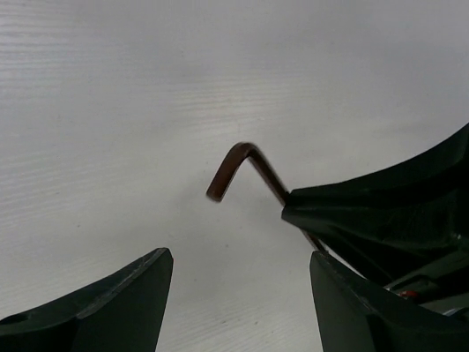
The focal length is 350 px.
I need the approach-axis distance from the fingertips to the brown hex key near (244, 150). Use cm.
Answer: 5.3
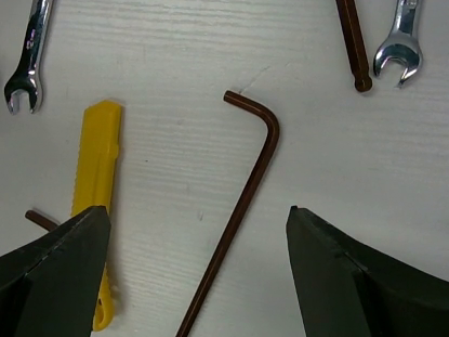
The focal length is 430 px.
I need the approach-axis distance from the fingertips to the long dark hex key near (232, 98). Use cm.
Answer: 7.9
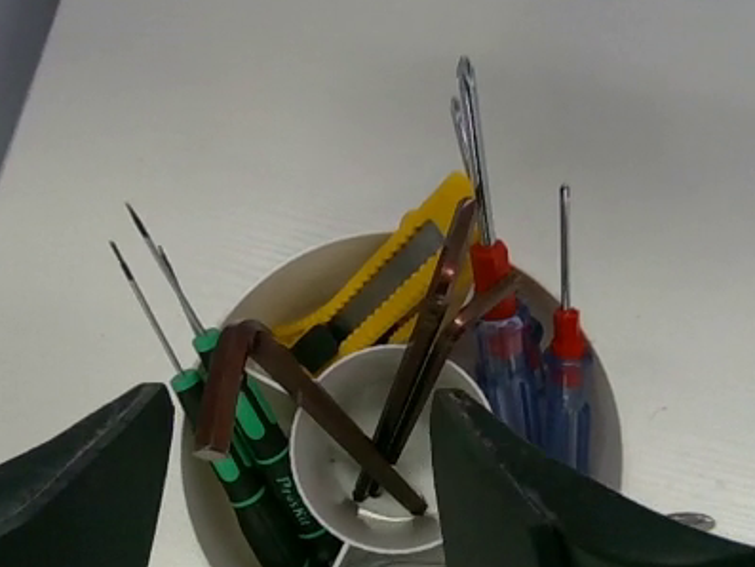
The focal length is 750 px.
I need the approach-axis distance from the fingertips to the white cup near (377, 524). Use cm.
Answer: 1.3
